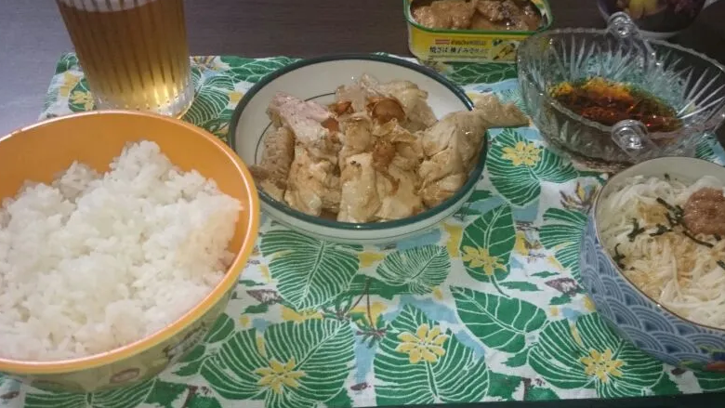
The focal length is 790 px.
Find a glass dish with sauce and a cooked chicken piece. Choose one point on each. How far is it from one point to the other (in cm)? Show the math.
Glass dish with sauce: pixel (622, 95), depth ≈ 47.1 cm
Cooked chicken piece: pixel (459, 146), depth ≈ 40.2 cm
Gap across the image ≈ 11.0 cm
Depth gap = 47.1 − 40.2 = 6.9 cm
Straight-line distance = √(gap across the image² + depth gap²) = √(11.0² + 6.9²) = 13.0 cm
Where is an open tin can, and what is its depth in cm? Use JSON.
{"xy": [470, 38], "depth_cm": 49.0}
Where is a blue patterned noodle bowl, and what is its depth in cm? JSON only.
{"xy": [664, 322], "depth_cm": 33.7}
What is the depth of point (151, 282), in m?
0.336
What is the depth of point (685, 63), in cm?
48.1
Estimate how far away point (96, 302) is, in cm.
32.7
